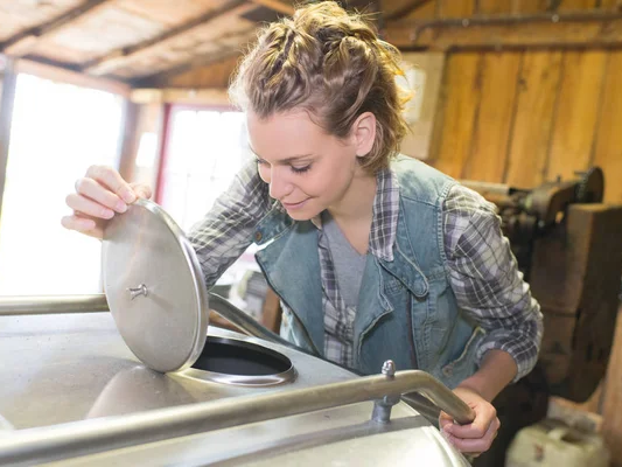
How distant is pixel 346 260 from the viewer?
1306 millimetres

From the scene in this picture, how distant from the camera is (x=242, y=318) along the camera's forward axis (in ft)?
3.66

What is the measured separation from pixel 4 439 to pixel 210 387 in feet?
1.13

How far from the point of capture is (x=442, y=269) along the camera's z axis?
46.6 inches

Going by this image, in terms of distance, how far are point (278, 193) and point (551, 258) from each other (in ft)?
4.30

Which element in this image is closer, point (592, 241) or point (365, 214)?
point (365, 214)

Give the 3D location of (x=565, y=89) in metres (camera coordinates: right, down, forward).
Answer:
(1.31, -0.74, 3.28)

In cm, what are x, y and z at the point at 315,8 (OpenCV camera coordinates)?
(1, -40, 113)

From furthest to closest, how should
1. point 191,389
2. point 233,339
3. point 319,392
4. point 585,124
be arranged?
point 585,124, point 233,339, point 191,389, point 319,392

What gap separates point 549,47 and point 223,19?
6.37 ft

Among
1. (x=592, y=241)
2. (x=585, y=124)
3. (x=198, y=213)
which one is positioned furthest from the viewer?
(x=198, y=213)

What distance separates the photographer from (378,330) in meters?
1.25

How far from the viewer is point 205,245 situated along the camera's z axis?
1.26 metres

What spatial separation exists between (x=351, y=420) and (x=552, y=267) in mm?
1522

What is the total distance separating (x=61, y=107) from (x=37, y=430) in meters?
5.59

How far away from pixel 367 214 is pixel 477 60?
8.60 ft

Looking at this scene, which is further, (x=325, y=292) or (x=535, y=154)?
(x=535, y=154)

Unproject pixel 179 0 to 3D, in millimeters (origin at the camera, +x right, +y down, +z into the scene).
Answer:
(-771, -1361, 3689)

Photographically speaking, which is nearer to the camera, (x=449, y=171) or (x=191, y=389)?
(x=191, y=389)

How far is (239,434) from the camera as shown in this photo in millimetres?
656

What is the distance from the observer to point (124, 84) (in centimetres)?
529

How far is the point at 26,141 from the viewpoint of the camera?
217 inches

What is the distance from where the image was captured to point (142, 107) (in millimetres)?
5500
